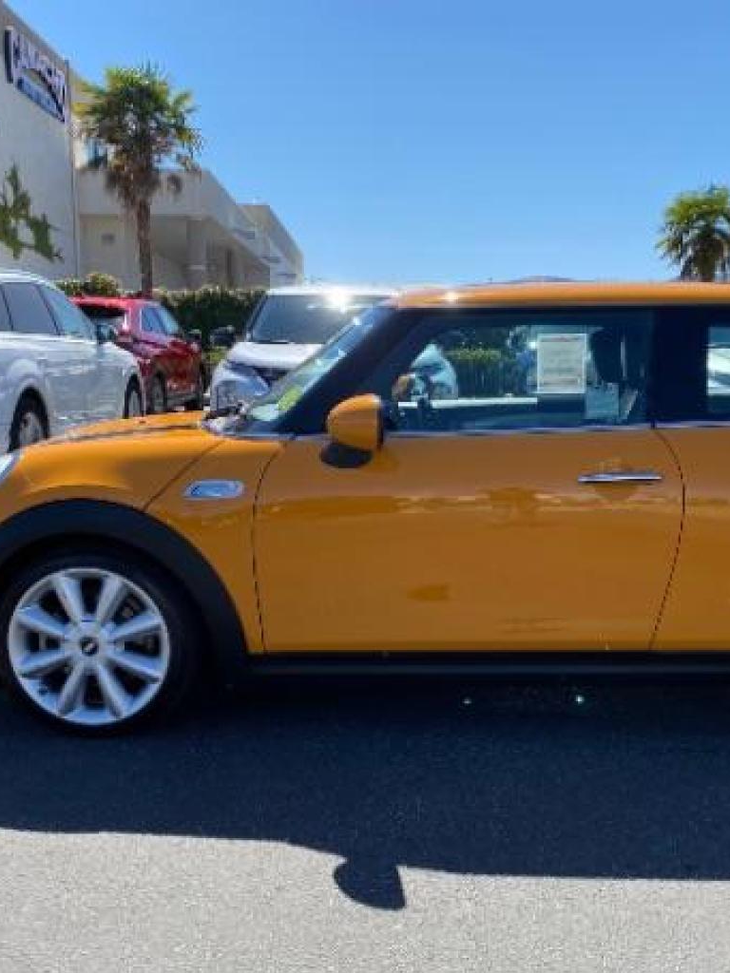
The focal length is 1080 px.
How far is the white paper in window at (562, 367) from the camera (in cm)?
372.5
